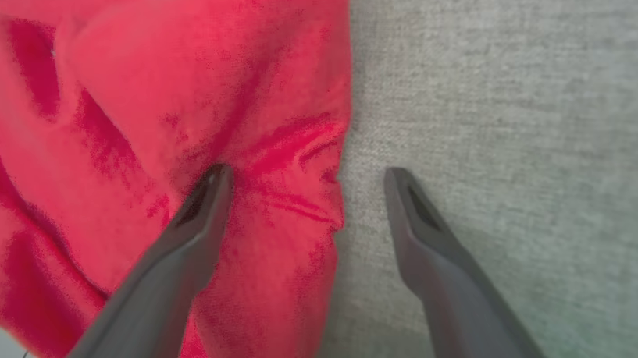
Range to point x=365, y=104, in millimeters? about 100 millimeters
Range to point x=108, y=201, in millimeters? about 120 millimeters
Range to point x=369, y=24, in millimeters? about 97 millimeters
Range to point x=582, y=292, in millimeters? about 81 millimeters
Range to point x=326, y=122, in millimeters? about 99 millimeters
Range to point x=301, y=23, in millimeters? about 84 millimeters
